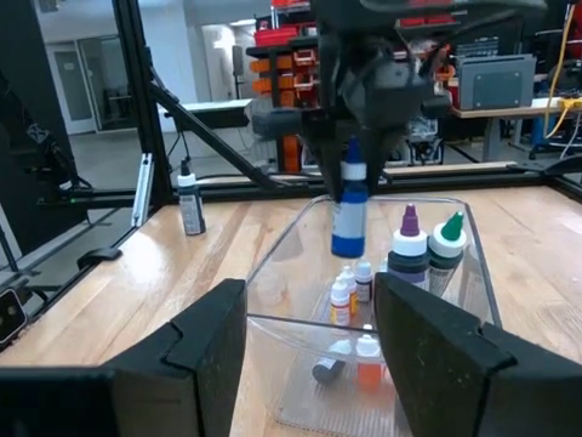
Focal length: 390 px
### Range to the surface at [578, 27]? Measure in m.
3.51 m

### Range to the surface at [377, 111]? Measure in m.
0.32 m

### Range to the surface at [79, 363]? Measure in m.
0.35 m

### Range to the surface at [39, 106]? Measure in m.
2.62 m

